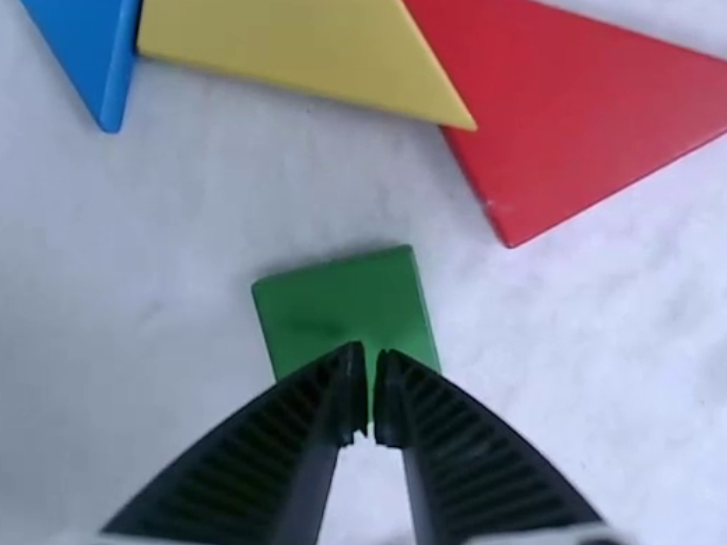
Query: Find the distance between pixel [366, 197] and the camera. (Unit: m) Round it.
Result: About 0.14 meters
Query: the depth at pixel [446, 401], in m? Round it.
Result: About 0.11 meters
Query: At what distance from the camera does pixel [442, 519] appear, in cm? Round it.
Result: About 8 centimeters
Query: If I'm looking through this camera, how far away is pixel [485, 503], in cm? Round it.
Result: About 8 centimeters
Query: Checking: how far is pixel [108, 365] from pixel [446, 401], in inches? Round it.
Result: About 3 inches
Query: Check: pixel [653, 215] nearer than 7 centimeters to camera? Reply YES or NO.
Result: NO
